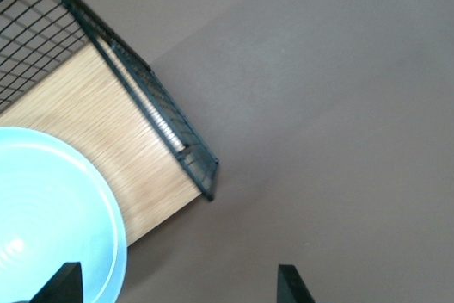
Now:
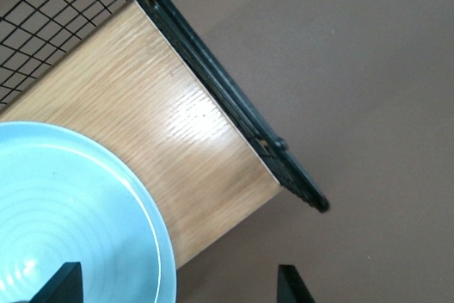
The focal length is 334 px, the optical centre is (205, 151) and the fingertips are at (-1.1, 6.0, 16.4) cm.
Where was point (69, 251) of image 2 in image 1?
[48, 229]
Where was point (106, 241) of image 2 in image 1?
[76, 221]
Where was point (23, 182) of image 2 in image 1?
[12, 174]
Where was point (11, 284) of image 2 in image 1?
[5, 258]
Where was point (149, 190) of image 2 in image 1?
[109, 183]
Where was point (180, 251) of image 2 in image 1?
[133, 230]
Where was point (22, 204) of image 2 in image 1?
[12, 191]
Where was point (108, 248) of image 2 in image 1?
[78, 226]
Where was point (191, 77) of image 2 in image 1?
[142, 98]
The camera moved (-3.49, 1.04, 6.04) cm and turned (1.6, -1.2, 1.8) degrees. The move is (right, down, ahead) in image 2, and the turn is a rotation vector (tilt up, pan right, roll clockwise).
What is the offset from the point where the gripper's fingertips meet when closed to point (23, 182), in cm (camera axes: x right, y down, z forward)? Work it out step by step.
Match in image 1: (12, 174)
Lens distortion: small
Corrected for the turn = (12, 174) rotated by (-1.6, 1.2, -1.8) degrees = (22, 189)
Parallax in y = 189 - 182 = 7 px, too small to triangulate
Estimated depth ≈ 21.1 cm
Right of the camera = (x - centre x) * depth / focal length = (23 - 205) * 21.1 / 334 = -11.5 cm
Down from the camera = (y - centre y) * depth / focal length = (182 - 151) * 21.1 / 334 = 2.0 cm
From the fingertips = (right, down, depth) - fingertips = (-11.5, 2.0, 21.1) - (-1.1, 6.0, 16.4) = (-10.4, -4.0, 4.7) cm
Between the fingers? no
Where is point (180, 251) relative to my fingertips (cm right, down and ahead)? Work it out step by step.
Match in image 1: (133, 230)
Lens distortion: small
Corrected for the turn = (133, 230) rotated by (-1.6, 1.2, -1.8) degrees = (142, 242)
Parallax in x = 142 - 180 = -38 px
Pixels from centre = 142 - 205 = -63 px
Depth = (focal length * move right - pixels from centre * move ahead) / parallax = (334 * (-3.49) - (-63) * 6.04) / (-38) = (-1165.66 - (-380.52)) / (-38) = -785.14 / (-38) = 20.7 cm
Right of the camera = (x - centre x) * depth / focal length = (180 - 205) * 20.7 / 334 = -1.5 cm
Down from the camera = (y - centre y) * depth / focal length = (251 - 151) * 20.7 / 334 = 6.2 cm
From the fingertips = (right, down, depth) - fingertips = (-1.5, 6.2, 20.7) - (-1.1, 6.0, 16.4) = (-0.4, 0.2, 4.3) cm
Between the fingers? no
